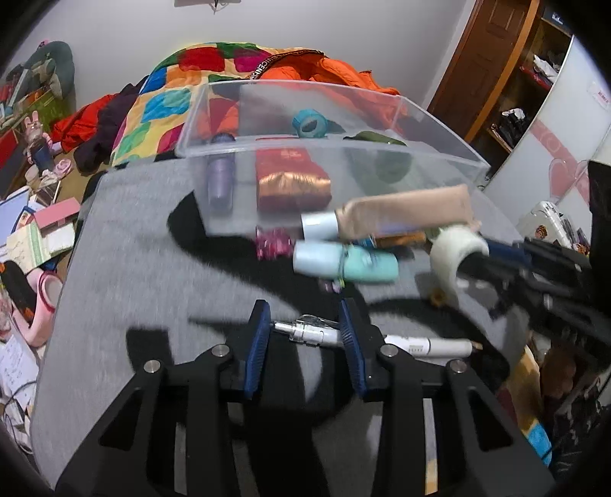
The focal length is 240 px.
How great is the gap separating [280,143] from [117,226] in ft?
0.491

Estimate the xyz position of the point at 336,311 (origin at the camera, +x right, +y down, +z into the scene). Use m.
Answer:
(0.019, 0.039, 0.138)

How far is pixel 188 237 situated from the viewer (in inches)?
6.00

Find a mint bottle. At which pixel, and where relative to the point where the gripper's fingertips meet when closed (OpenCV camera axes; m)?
(343, 262), offset (0.024, -0.025, 0.015)

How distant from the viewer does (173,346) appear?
0.350 ft

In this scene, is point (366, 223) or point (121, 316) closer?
point (121, 316)

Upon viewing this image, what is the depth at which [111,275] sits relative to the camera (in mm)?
123

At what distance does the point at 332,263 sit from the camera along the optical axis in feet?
0.473

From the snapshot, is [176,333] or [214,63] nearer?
[176,333]

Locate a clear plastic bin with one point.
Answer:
[382,161]

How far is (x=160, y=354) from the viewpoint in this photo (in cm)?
10.2

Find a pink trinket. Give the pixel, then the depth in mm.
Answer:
(272,244), 153 mm

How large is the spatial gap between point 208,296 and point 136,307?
50 mm

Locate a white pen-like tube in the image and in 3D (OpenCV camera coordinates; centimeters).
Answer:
(417, 345), at (6.6, 5.9, 11.9)

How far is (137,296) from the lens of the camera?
0.120 meters

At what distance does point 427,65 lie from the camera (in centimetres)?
149.8

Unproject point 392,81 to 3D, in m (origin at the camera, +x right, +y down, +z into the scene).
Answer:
(0.795, -1.511, 1.651)

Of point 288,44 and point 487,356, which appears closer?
point 487,356

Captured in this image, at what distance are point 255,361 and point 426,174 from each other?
0.573 feet

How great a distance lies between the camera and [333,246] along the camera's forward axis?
0.496 feet

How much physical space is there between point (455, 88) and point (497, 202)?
1.325 meters
